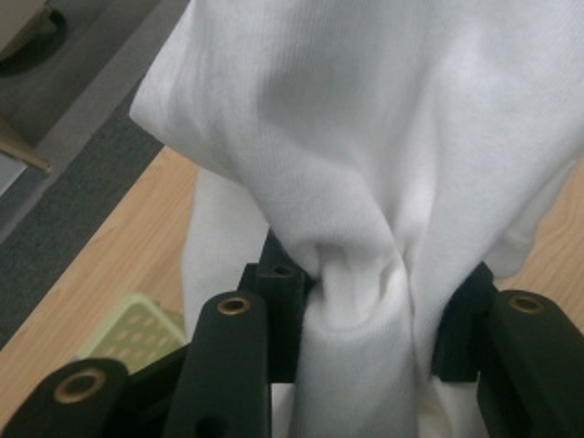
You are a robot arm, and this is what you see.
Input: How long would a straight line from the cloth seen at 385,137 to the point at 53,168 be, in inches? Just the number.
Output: 62.6
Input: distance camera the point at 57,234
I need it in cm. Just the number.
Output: 131.1
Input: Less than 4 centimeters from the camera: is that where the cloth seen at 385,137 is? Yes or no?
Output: No.
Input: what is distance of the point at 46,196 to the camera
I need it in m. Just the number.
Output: 1.387
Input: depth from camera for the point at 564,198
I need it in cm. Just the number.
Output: 28.8
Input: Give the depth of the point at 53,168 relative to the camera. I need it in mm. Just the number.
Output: 1422
